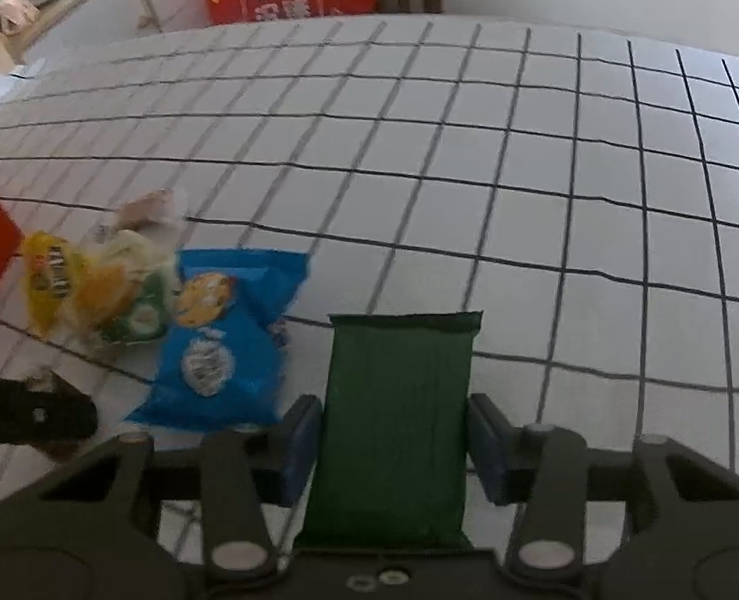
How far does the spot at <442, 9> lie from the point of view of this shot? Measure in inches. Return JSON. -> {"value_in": 33.6}
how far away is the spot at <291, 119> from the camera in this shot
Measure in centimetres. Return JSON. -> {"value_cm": 30.9}
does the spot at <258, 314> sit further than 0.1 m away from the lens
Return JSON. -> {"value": true}
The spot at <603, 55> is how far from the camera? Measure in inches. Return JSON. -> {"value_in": 12.0}
